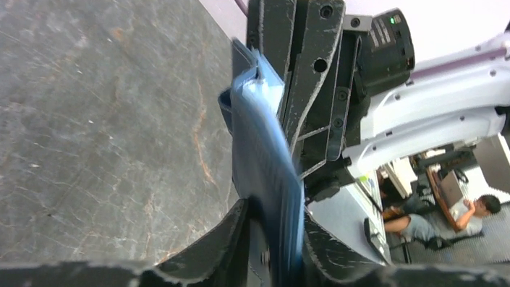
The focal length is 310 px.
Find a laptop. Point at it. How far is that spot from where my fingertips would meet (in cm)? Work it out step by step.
Where the fingertips would meet: at (268, 204), depth ≈ 14.9 cm
Laptop: at (449, 183), depth ≈ 318.9 cm
Forward = object depth - fingertip depth = 318.9 - 14.9 = 304.0 cm
Right of the fingertips ≈ 181.8 cm
Down from the fingertips ≈ 17.7 cm
Total distance = √(forward² + right² + down²) = √(304.0² + 181.8² + 17.7²) = 354.7 cm
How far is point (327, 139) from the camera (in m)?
0.207
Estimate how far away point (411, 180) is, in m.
1.468
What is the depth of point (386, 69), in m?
0.269
